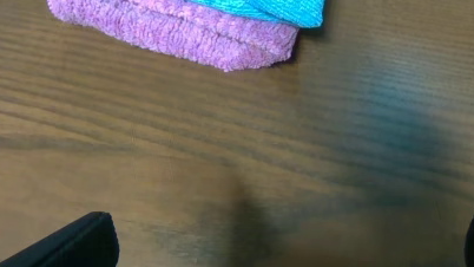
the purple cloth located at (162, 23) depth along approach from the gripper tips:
140 mm
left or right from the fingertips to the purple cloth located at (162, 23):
Left
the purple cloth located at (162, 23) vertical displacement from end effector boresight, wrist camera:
Up by 13 mm
